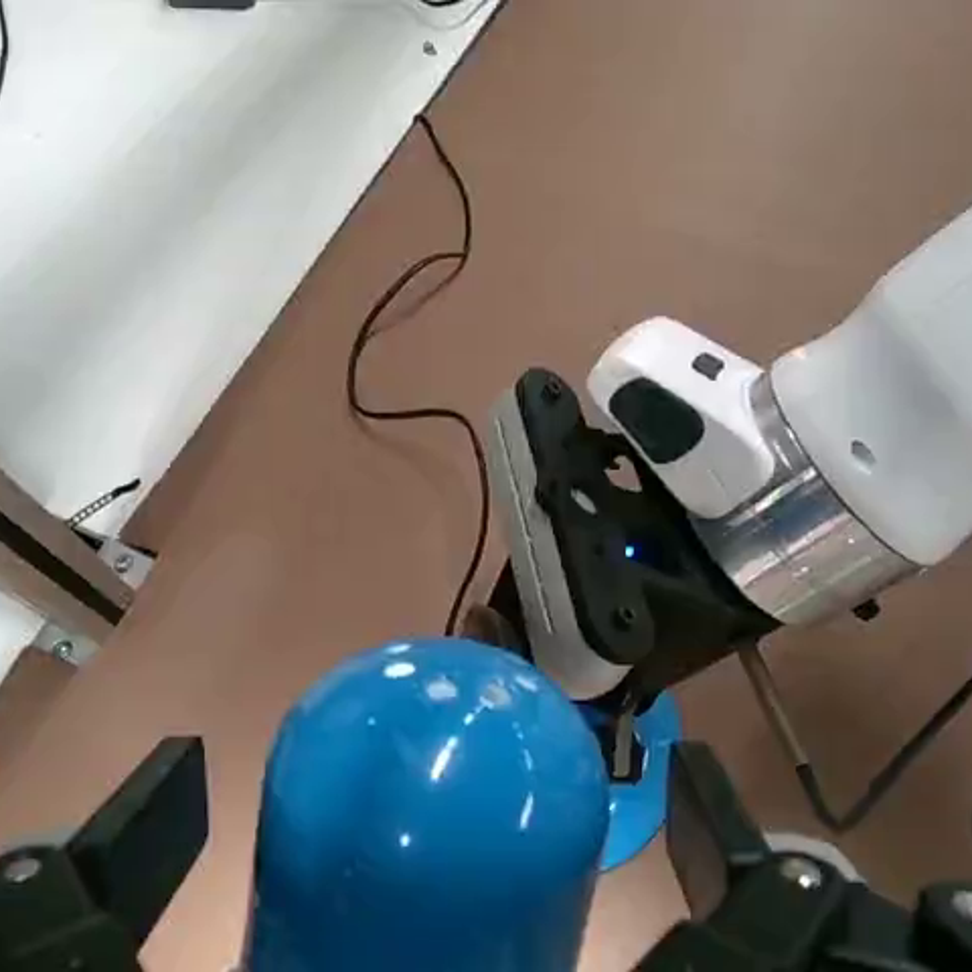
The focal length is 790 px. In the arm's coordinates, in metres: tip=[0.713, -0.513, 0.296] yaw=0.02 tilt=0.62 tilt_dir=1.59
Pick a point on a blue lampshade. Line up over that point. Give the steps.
Blue lampshade: at (428, 808)
Going straight down, the gripper lands at: (442, 751)
Gap right in the picture ≈ 0.001 m
Gap up in the picture ≈ -0.015 m
Picture right, in the arm's axes = (cos(yaw), sin(yaw)) = (cos(0.02), sin(0.02)) = (1.000, 0.020)
Picture up, in the arm's axes = (-sin(yaw), cos(yaw)) = (-0.020, 1.000)
Move = gap right × picture right + gap up × picture up = 0.001 × (1.000, 0.020) + (-0.015) × (-0.020, 1.000) = (0.001, -0.015) m
Goal = tip + move = (0.713, -0.513) + (0.001, -0.015) = (0.714, -0.528) m
Length of the move = √(0.001² + (-0.015)²) = 0.015 m
Lined up before moving (within 0.02 m)? 0.015 < 0.02, so yes
